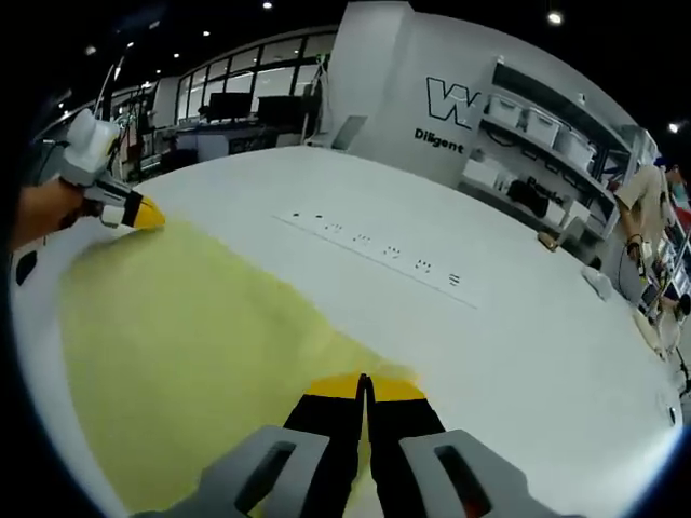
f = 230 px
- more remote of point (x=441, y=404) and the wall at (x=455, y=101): the wall at (x=455, y=101)
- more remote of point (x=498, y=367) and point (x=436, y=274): point (x=436, y=274)
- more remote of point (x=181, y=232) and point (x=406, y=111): point (x=406, y=111)
